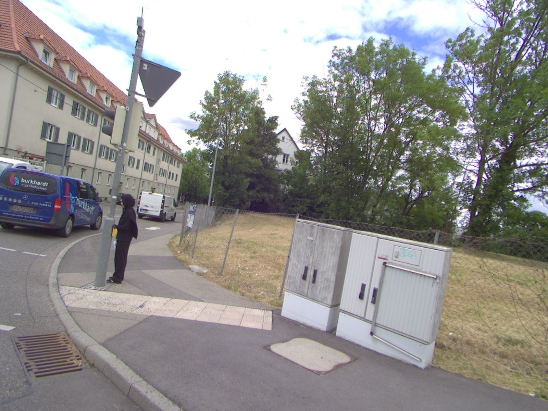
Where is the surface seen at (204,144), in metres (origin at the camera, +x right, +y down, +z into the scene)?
(-6.83, -5.69, 32.82)

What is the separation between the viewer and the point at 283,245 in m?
12.4

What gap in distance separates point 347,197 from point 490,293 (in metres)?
19.3

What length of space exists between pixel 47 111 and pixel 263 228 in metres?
20.4

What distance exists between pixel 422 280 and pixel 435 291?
170mm

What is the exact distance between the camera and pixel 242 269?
8.39m

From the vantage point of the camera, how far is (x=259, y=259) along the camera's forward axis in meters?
9.62

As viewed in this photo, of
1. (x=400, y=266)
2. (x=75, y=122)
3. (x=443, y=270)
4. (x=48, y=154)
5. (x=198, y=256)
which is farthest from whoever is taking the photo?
(x=75, y=122)

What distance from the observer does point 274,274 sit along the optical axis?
312 inches

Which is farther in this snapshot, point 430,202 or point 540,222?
point 430,202

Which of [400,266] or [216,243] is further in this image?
[216,243]

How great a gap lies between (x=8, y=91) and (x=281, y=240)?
73.3 feet

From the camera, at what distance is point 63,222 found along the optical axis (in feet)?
32.1

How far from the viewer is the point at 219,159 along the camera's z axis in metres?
27.6

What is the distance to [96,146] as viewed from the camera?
36358 mm

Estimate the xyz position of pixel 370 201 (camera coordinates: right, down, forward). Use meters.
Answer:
(7.57, -0.31, 27.27)

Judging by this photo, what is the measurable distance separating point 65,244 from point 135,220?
479 cm

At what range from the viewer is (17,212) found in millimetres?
9028

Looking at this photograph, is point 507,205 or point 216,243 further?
point 507,205

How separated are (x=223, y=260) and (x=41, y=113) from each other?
25.7 m

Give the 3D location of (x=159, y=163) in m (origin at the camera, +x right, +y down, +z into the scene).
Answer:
(-21.03, -7.43, 60.73)

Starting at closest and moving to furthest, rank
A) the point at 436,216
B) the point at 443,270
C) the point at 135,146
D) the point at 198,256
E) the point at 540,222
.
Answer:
the point at 443,270, the point at 135,146, the point at 198,256, the point at 540,222, the point at 436,216

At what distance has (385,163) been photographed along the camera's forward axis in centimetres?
3341
